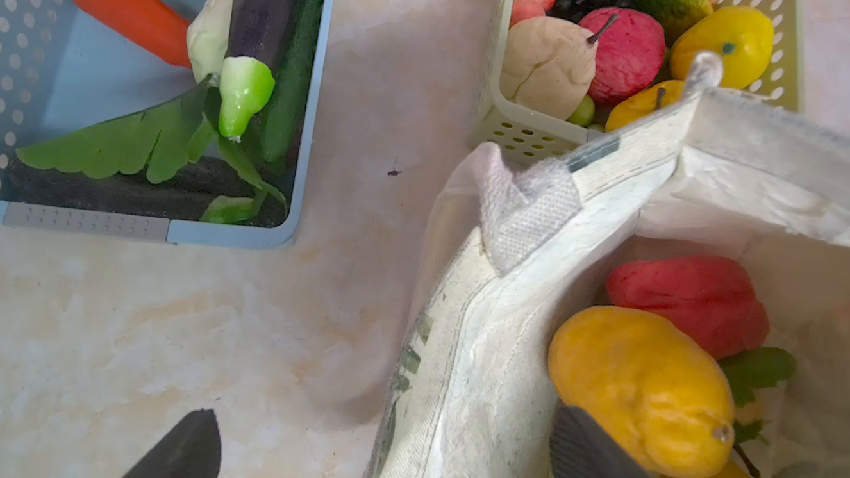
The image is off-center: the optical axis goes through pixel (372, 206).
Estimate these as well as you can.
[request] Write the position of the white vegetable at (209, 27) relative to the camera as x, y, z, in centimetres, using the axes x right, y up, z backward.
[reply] [-10.6, 9.4, -26.5]
